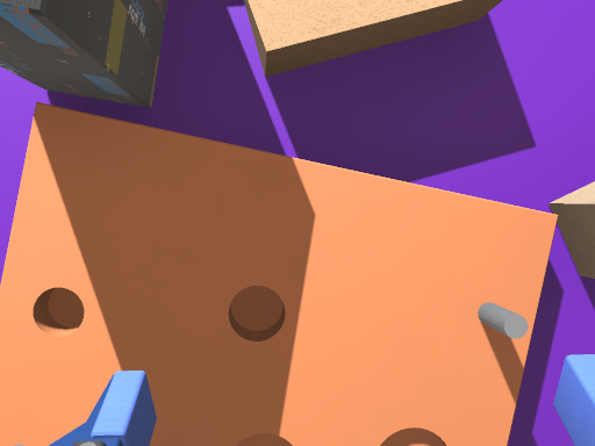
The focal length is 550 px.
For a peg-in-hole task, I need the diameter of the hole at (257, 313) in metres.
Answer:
Roughly 0.02 meters.
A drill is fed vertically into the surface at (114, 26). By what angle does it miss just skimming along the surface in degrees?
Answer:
Roughly 0°.
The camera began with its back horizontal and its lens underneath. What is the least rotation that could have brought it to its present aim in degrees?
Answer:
Roughly 5°.
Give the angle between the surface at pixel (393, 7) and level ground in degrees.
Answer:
Roughly 37°.
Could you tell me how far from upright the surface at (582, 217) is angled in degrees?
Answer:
Roughly 0°.
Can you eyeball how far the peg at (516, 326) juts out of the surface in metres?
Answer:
Roughly 0.02 meters.
